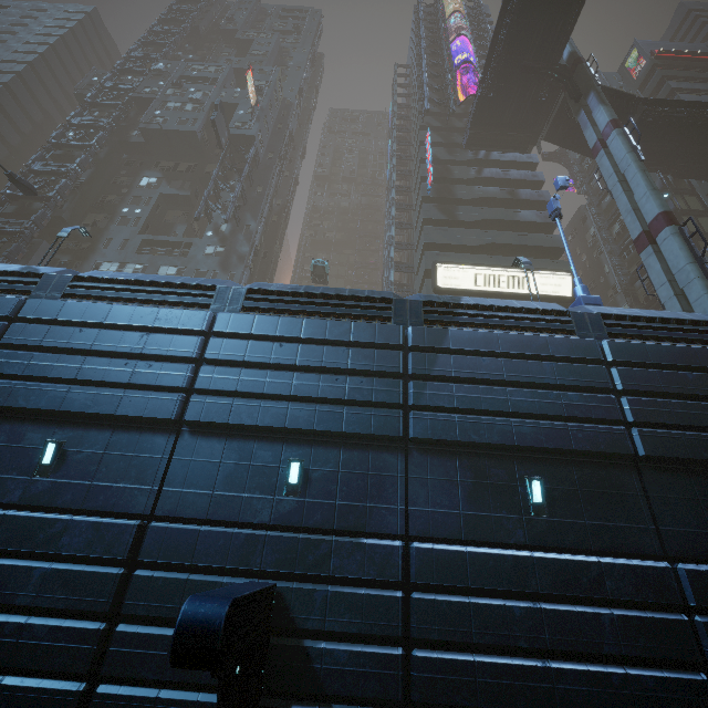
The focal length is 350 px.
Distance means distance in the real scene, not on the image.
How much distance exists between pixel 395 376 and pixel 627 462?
21.0ft

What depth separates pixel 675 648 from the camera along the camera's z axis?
23.5 feet

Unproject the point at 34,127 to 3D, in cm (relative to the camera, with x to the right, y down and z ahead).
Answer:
(-4618, -3273, 5122)

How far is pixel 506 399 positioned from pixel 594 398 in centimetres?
251

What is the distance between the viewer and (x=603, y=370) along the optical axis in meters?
10.4

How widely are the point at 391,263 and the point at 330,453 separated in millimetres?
27030

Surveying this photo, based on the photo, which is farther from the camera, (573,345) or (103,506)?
(573,345)

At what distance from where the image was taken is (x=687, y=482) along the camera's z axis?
355 inches

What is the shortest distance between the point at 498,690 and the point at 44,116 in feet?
259

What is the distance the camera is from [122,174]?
36938mm

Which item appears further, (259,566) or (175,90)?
(175,90)

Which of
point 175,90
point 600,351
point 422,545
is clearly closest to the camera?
point 422,545

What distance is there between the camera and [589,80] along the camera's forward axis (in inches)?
1009

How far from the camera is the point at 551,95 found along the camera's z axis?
31.3m

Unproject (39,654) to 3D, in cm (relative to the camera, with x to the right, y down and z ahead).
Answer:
(-611, 583, 687)

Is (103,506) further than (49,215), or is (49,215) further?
(49,215)

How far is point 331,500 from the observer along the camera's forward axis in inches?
338

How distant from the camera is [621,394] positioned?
10.2m

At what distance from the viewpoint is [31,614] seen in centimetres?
734

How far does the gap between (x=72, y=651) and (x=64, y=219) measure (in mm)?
36884

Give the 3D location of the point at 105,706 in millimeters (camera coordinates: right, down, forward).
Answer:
(-4579, 6497, 6527)

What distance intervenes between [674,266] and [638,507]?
1466 cm

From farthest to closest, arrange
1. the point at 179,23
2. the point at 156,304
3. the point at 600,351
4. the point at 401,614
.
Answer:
the point at 179,23 > the point at 156,304 > the point at 600,351 > the point at 401,614
